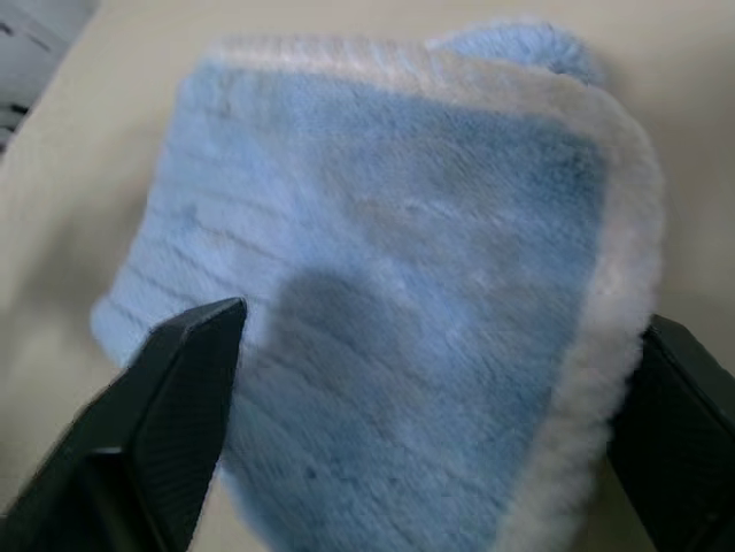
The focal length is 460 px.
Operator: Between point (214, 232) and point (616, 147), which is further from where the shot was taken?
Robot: point (214, 232)
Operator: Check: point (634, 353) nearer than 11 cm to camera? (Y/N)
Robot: Y
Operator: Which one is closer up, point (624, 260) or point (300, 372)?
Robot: point (624, 260)
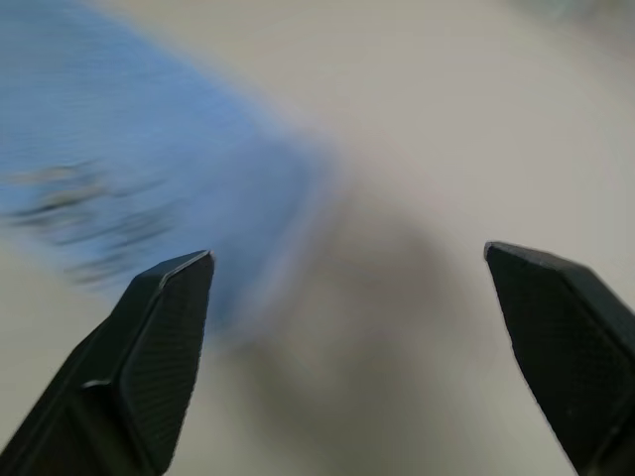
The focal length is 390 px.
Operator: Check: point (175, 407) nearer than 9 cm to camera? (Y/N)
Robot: Y
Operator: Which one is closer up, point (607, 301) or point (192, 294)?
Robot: point (607, 301)
